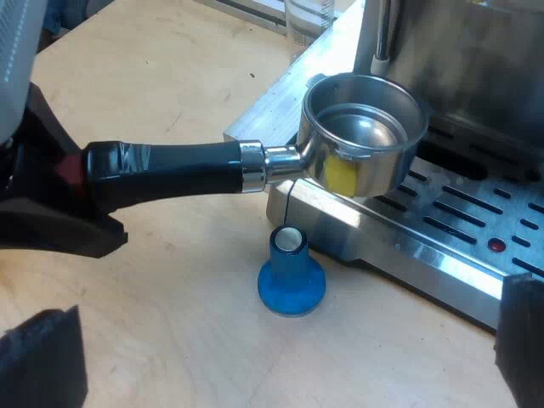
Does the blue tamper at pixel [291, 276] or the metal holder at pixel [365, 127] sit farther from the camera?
Of the blue tamper at pixel [291, 276] and the metal holder at pixel [365, 127], the more remote from the camera is the blue tamper.
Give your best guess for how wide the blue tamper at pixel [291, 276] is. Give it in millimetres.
The span of the blue tamper at pixel [291, 276] from edge to edge is 48 millimetres.
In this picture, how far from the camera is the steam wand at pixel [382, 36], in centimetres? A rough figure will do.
Along the camera's viewing axis, the steam wand at pixel [382, 36] is 38 centimetres out.
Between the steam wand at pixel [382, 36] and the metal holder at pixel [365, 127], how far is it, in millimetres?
The real-world distance between the metal holder at pixel [365, 127] and the steam wand at pixel [382, 36] is approximately 142 millimetres.
